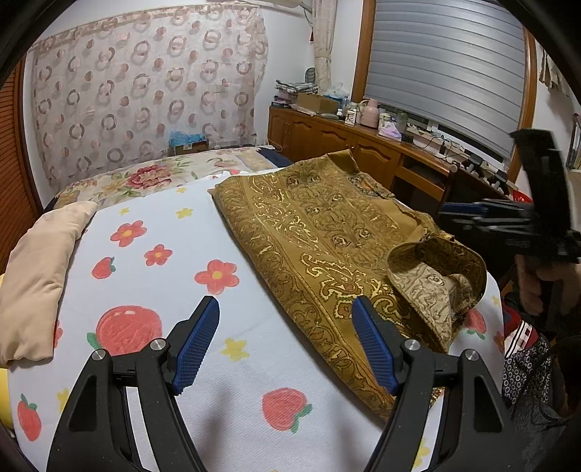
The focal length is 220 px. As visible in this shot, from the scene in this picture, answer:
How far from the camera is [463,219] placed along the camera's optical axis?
0.18m

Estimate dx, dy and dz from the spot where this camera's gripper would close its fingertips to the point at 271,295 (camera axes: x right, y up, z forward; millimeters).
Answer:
(-13, -14, 77)

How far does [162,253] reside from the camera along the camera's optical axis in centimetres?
22.7

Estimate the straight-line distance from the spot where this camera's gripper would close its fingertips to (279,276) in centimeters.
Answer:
7.1

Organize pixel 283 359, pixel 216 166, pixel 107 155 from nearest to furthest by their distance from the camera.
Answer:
1. pixel 283 359
2. pixel 216 166
3. pixel 107 155

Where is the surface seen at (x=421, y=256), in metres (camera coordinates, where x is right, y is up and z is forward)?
(0.143, -0.013, 0.205)

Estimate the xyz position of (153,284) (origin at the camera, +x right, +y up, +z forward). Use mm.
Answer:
(-132, -41, 195)

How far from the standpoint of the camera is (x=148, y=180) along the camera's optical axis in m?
0.93

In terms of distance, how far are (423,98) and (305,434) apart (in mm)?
1876

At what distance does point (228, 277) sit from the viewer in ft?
0.71

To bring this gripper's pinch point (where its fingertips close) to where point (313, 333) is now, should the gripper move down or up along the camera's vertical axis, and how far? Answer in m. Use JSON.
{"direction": "down", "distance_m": 0.036}

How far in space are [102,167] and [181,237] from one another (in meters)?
1.91

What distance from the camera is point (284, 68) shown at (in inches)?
67.14

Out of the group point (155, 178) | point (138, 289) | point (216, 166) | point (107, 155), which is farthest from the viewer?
point (107, 155)

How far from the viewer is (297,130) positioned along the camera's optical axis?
1.74 m

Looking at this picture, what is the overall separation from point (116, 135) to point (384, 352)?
82.26 inches

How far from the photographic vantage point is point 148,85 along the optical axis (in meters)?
1.21

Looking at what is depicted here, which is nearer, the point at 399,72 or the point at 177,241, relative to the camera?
the point at 177,241

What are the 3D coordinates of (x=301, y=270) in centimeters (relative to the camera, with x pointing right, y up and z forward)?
(1.5, -2.4, 19.9)

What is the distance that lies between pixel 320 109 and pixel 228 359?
5.857 ft

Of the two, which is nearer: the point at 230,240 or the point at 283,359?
the point at 283,359

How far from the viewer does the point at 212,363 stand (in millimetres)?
150

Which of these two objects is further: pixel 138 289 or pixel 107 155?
pixel 107 155

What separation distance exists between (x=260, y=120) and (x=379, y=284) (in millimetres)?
2204

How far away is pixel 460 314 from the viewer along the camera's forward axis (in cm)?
17.6

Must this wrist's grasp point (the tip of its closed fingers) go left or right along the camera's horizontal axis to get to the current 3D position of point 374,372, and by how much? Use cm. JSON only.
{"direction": "right", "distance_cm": 3.7}

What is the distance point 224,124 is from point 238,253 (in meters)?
1.96
